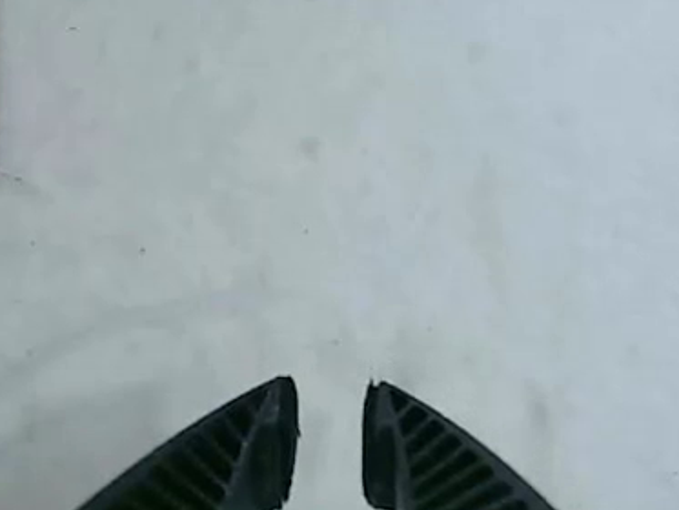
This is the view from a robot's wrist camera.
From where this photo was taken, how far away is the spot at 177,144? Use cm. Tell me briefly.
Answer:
The spot at 177,144 lies at roughly 26.4 cm from the camera.
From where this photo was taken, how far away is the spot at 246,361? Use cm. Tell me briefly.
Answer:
The spot at 246,361 lies at roughly 23.6 cm from the camera.
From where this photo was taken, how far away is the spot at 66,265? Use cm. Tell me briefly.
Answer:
The spot at 66,265 lies at roughly 24.3 cm from the camera.
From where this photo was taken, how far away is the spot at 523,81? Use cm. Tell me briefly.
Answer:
The spot at 523,81 lies at roughly 30.0 cm from the camera.
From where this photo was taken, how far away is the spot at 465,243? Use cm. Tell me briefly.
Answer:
The spot at 465,243 lies at roughly 26.4 cm from the camera.
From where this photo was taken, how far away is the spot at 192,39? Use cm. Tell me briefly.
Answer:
The spot at 192,39 lies at roughly 28.5 cm from the camera.
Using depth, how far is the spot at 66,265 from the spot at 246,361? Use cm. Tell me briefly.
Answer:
The Euclidean distance from the spot at 66,265 to the spot at 246,361 measures 6.1 cm.
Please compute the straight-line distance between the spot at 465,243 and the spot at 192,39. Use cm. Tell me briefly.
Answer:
From the spot at 465,243 to the spot at 192,39 it is 11.7 cm.
